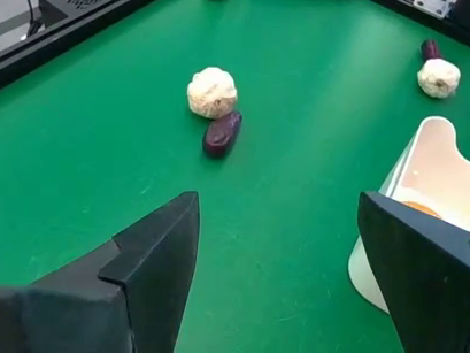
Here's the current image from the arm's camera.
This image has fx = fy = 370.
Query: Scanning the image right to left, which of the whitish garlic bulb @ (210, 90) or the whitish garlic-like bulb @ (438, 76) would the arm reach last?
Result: The whitish garlic bulb.
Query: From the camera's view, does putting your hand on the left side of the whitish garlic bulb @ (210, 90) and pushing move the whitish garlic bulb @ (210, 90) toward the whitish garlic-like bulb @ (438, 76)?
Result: Yes.
